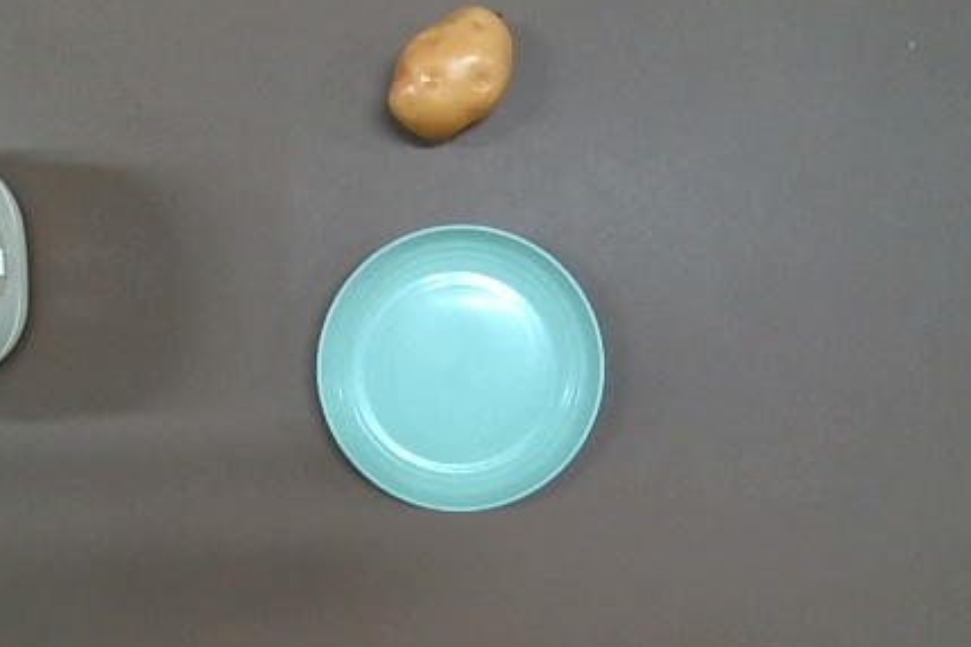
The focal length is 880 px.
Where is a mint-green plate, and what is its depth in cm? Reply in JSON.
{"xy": [458, 360], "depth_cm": 61.9}
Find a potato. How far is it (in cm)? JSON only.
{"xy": [453, 68], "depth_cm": 55.4}
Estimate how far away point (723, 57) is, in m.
0.602
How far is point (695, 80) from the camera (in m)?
0.604
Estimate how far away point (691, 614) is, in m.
0.648
